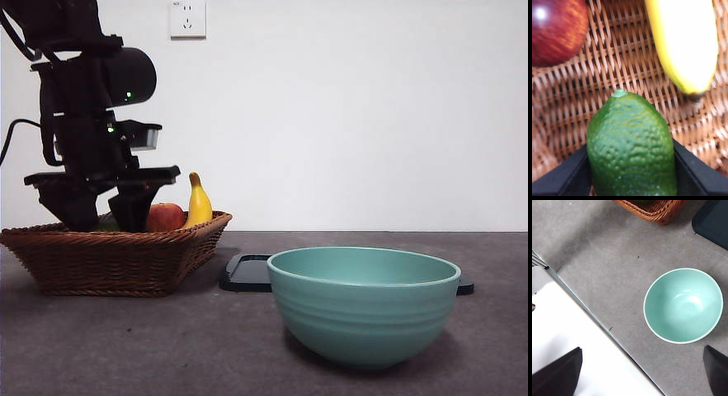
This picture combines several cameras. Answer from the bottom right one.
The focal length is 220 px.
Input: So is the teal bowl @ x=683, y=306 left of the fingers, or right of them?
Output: Easy: right.
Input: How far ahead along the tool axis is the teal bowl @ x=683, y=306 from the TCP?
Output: Looks like 24 cm.
